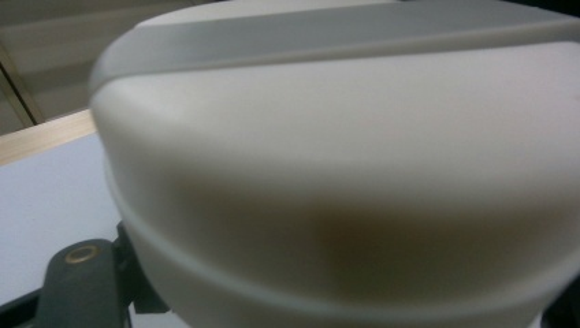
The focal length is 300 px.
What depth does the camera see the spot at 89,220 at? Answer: roughly 16.5 centimeters
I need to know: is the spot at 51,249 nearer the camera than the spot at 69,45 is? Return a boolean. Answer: true
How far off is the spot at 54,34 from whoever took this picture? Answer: roughly 105.7 centimeters
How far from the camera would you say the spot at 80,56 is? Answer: roughly 113.8 centimeters
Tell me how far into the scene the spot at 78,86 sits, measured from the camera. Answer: roughly 117.4 centimeters
